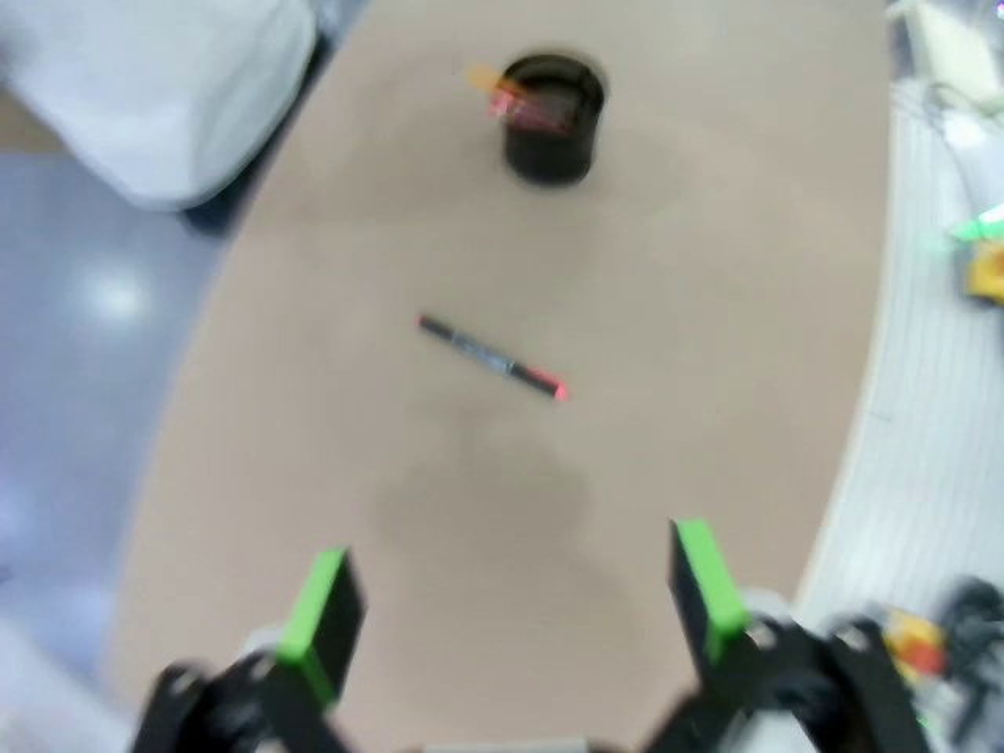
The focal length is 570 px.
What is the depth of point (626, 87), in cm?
49.6
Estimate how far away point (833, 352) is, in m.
0.463
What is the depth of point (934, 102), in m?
0.655
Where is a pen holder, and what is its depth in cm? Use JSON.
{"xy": [549, 156], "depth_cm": 43.1}
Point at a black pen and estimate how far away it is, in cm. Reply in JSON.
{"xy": [465, 344], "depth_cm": 46.4}
